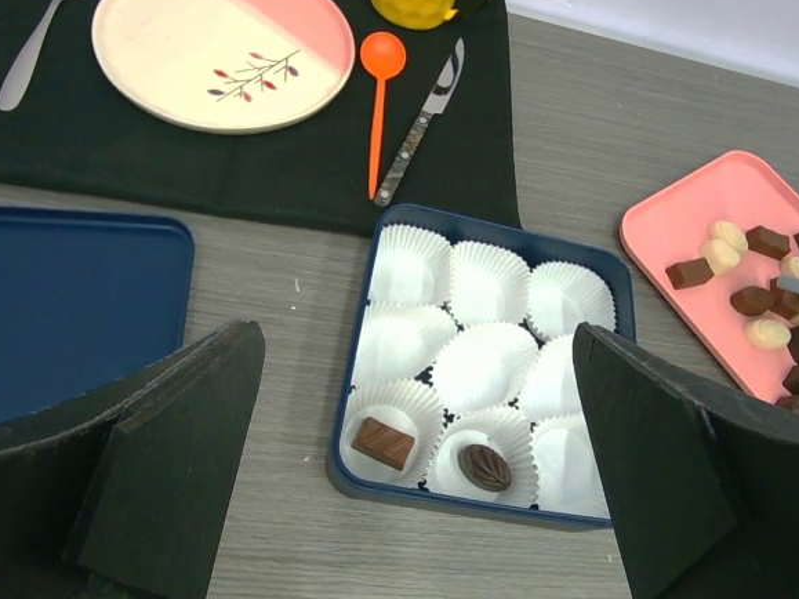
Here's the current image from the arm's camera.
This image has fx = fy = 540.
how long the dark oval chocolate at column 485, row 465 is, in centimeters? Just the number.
4
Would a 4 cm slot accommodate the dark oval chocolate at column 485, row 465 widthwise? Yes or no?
yes
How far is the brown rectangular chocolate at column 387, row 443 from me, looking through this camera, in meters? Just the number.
0.33
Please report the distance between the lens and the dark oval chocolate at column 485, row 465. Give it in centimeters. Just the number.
34
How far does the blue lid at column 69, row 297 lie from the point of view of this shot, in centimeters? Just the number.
34
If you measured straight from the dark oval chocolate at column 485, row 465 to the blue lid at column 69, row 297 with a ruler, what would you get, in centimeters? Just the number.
28
